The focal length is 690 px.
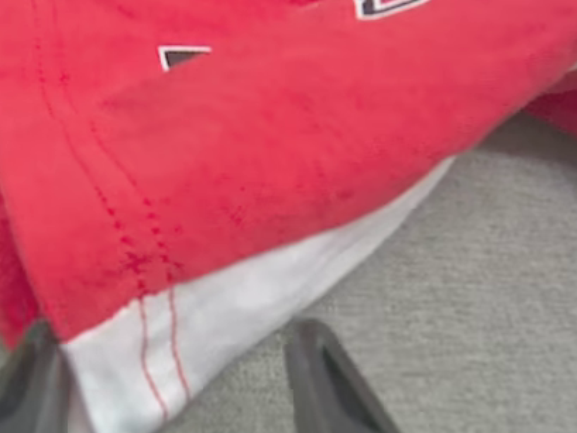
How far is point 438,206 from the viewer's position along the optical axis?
0.164 meters

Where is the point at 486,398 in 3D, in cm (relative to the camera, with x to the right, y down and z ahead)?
(3.8, 3.5, 13.6)

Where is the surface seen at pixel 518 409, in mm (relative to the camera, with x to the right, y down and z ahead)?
(45, 38, 137)

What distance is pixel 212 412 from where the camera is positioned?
0.369 ft

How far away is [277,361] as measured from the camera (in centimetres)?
12.3

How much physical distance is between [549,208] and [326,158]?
3.34 inches

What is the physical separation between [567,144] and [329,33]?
3.77 inches

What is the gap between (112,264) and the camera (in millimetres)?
98

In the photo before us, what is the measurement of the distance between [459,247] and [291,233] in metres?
0.058

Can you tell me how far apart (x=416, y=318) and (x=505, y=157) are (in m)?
0.063

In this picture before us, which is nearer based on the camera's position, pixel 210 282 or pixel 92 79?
pixel 210 282

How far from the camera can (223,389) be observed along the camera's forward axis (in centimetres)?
11.6

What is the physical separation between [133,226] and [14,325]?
0.025 m

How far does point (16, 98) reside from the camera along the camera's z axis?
0.125 metres

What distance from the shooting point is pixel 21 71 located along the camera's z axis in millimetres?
133

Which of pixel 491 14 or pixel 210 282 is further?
pixel 491 14

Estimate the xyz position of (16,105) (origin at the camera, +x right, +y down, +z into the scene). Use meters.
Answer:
(-0.050, -0.021, 0.124)

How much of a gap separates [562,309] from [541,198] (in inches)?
1.29

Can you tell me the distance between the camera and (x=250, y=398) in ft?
0.382

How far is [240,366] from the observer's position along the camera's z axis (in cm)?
12.0
